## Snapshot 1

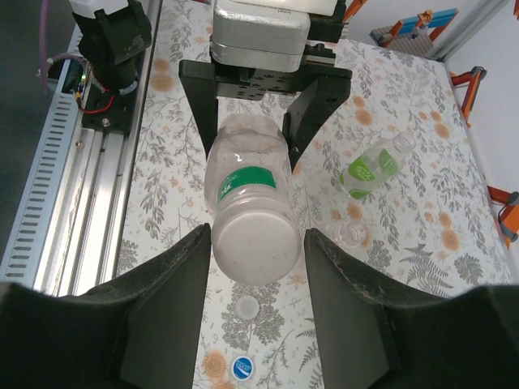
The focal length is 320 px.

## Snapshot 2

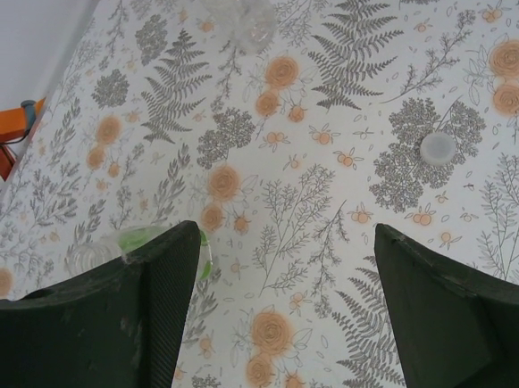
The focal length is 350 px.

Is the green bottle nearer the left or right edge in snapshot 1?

Right

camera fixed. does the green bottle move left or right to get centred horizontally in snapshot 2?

Right

